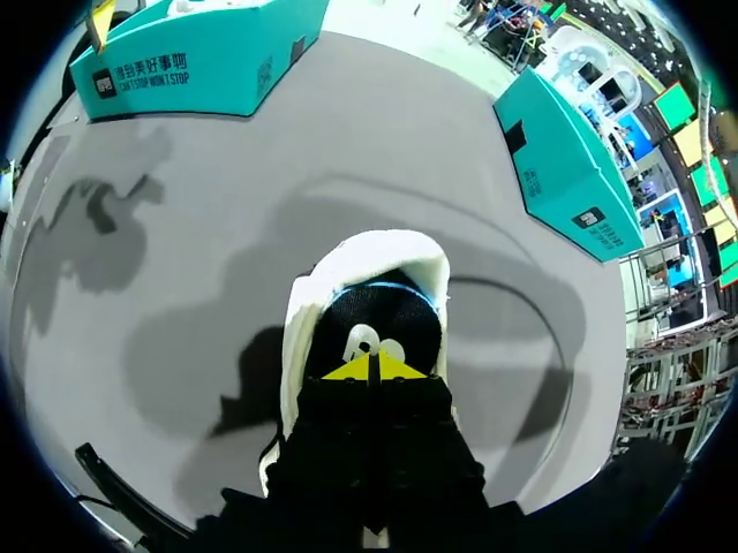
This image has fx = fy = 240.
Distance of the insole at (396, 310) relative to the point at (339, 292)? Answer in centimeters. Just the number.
2.6
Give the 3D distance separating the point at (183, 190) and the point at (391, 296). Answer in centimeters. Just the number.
21.8
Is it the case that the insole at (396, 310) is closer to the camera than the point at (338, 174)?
yes
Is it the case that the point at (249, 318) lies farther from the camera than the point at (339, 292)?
yes
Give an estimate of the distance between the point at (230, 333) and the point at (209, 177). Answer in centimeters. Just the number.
14.6
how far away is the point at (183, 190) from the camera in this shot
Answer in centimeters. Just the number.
17.3
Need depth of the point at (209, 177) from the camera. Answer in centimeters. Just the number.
18.5
